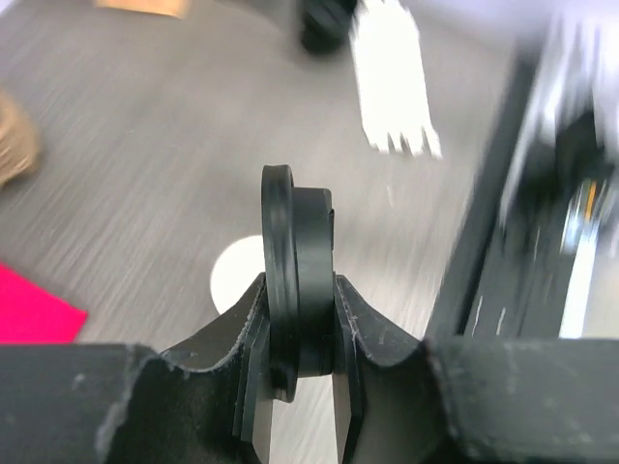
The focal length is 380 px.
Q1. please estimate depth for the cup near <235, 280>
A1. 338 millimetres

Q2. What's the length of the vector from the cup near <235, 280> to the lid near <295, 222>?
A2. 233 millimetres

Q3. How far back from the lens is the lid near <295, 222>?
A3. 118 millimetres

